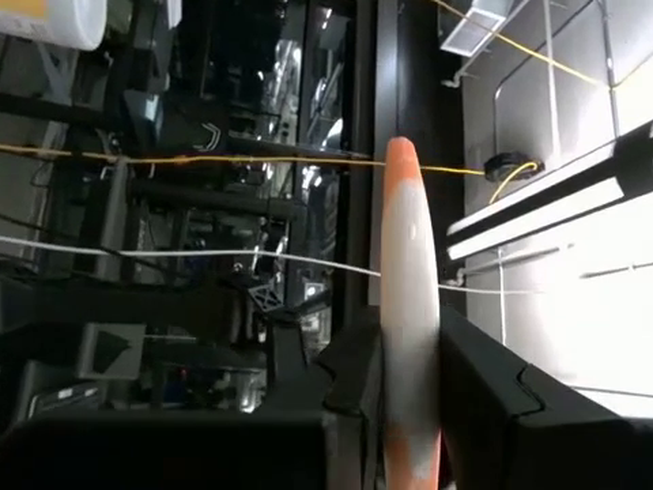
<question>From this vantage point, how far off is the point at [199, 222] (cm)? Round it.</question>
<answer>Maybe 338 cm.</answer>
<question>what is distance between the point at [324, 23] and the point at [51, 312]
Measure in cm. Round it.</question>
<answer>Just about 396 cm.</answer>
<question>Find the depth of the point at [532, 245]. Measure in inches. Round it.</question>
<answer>Somewhere near 117 in.</answer>
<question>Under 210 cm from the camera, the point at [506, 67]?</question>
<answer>No</answer>
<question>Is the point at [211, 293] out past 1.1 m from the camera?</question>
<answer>No</answer>
